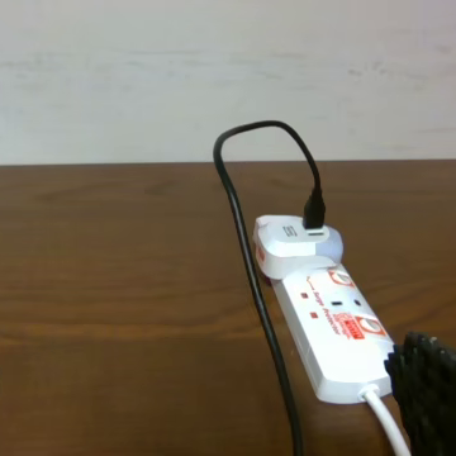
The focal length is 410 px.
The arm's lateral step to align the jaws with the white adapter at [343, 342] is 11.2 cm right.
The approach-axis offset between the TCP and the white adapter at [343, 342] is 15.3 cm.
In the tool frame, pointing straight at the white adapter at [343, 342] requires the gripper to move down.
